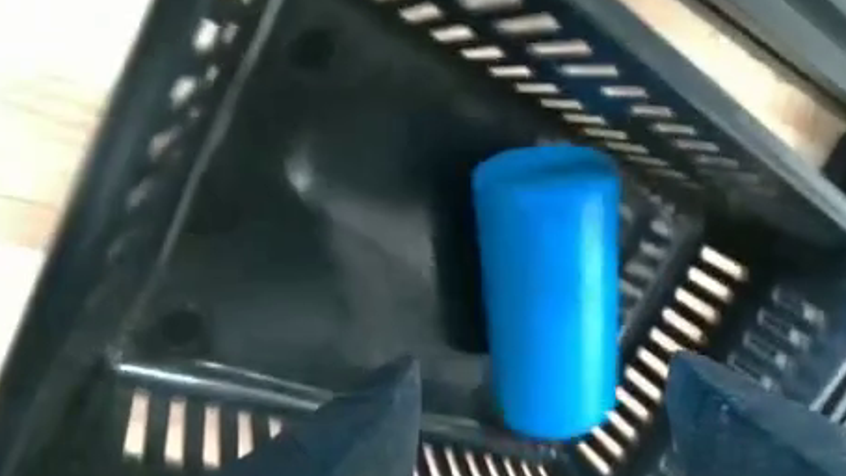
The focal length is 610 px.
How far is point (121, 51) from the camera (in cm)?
10.2
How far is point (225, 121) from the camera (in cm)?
11.2
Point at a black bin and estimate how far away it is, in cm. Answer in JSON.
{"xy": [259, 218], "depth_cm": 12.2}
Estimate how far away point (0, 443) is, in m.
0.070
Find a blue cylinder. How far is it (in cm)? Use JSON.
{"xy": [549, 292], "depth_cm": 13.4}
